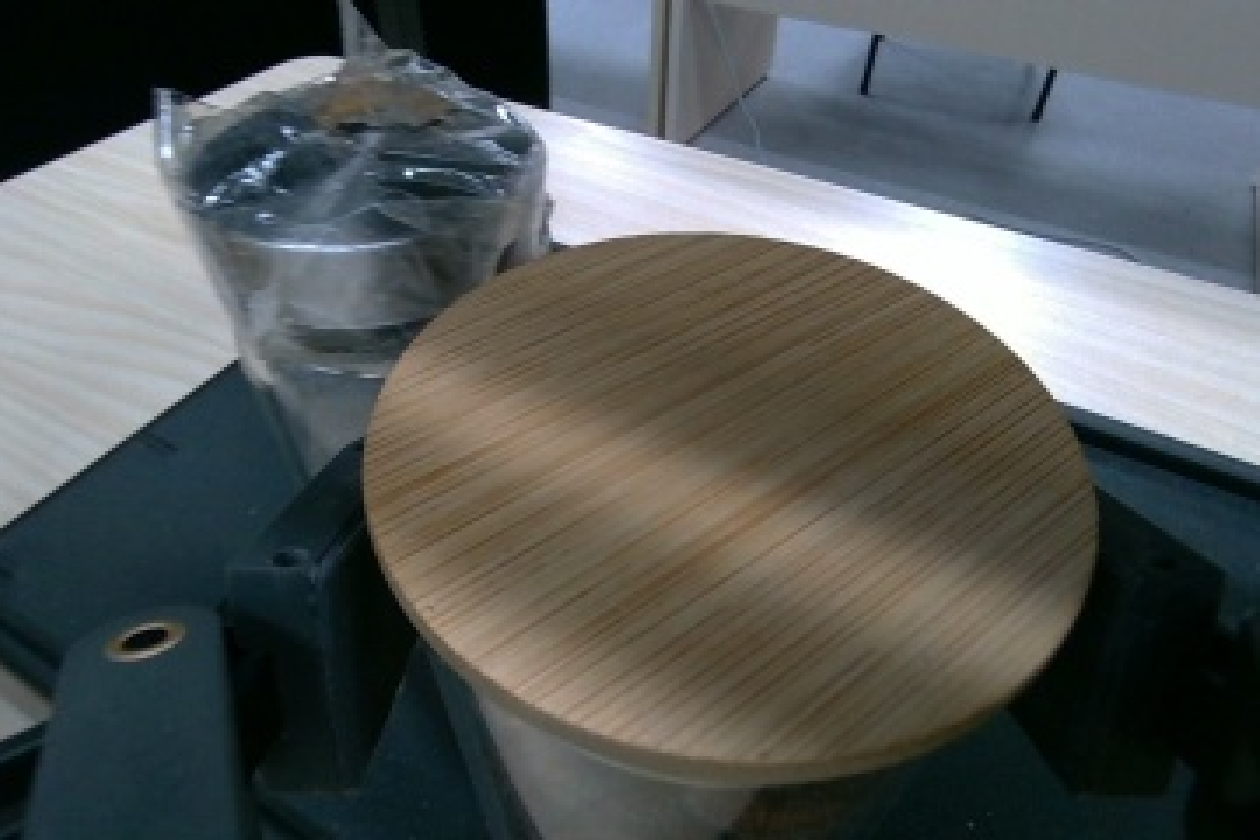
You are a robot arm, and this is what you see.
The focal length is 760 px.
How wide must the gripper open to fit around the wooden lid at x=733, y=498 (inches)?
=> It measures about 2.1 inches.
